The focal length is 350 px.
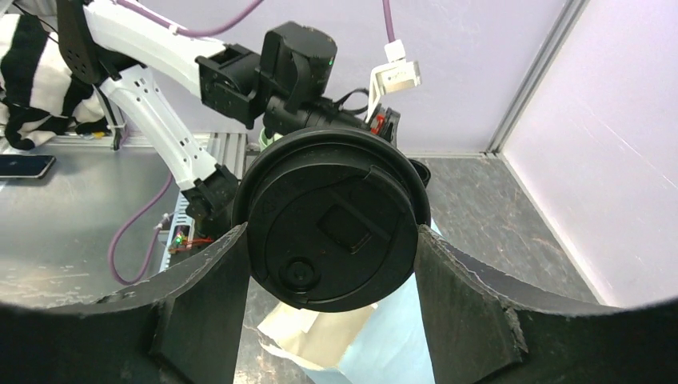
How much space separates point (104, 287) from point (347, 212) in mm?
607

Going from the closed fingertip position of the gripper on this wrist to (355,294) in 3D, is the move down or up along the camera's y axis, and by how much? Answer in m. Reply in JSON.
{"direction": "down", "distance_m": 0.028}

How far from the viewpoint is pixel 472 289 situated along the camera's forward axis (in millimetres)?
81

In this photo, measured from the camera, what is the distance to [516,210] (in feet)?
2.735

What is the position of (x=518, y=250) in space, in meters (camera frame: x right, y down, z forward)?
(0.393, 0.125, 0.746)

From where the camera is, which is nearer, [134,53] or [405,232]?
[405,232]

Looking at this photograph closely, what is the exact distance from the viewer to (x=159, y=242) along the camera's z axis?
2.123ft

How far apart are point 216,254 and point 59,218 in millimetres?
746

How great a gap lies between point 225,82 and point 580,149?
75.8 cm

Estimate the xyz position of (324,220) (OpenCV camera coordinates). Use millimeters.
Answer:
(-5, 11, 141)

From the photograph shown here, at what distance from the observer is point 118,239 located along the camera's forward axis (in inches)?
25.24

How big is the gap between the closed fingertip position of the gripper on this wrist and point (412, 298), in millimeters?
505

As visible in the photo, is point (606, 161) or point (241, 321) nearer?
point (241, 321)

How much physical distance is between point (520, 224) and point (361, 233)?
78.3 cm

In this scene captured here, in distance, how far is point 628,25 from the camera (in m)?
0.652

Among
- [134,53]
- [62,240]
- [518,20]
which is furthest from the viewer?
[518,20]

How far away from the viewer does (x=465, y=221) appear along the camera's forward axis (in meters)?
0.790

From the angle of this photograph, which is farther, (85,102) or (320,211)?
(85,102)

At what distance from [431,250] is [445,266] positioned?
0.016 metres

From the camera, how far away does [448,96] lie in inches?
35.44

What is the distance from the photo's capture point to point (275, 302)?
0.597m

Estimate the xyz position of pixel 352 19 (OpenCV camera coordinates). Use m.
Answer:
(0.033, -0.368, 0.730)

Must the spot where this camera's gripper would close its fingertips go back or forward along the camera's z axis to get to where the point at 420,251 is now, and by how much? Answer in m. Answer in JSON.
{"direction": "back", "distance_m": 0.020}

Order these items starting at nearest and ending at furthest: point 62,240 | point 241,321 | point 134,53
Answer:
point 241,321 → point 134,53 → point 62,240

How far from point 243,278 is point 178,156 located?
0.482 metres

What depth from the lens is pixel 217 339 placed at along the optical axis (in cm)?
9.6

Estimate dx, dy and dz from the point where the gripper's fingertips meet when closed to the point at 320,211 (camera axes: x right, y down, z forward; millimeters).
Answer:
(-5, -9, -11)
